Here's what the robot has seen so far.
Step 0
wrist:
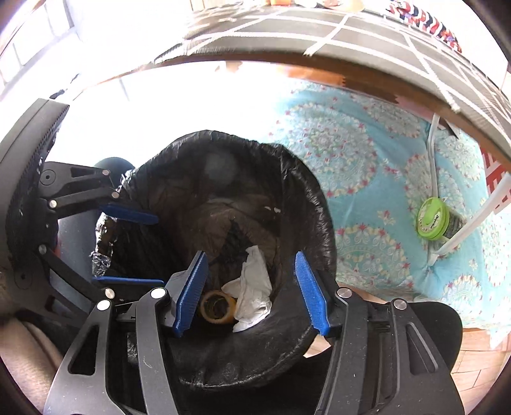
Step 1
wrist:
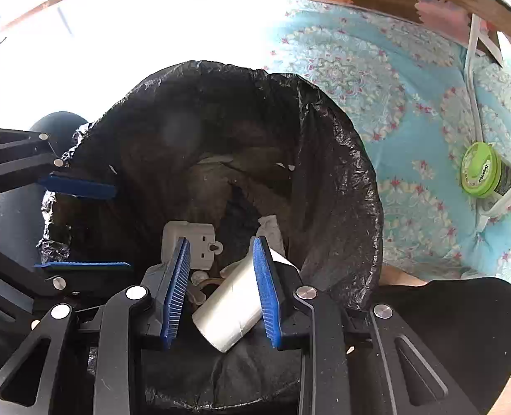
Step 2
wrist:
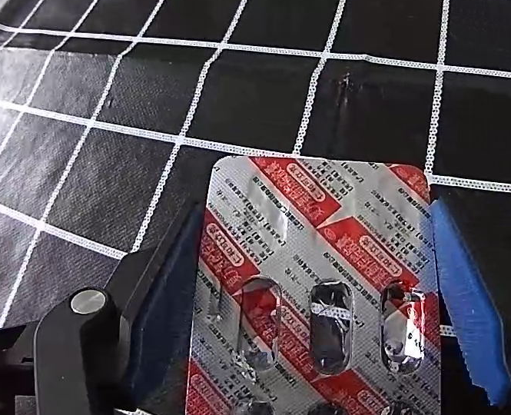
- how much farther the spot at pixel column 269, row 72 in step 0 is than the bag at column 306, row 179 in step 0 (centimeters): 34.3
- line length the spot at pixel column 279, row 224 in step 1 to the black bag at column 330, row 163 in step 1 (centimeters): 11.8
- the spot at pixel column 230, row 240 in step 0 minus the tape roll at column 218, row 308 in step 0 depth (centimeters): 3.7
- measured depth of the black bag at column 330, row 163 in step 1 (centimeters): 14.6
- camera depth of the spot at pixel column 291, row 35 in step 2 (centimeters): 18.5
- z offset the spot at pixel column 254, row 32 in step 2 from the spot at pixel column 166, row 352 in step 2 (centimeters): 10.9
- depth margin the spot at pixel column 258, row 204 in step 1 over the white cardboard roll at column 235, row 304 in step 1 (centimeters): 7.2
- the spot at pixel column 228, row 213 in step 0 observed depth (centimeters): 27.2
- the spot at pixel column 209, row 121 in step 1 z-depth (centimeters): 19.3
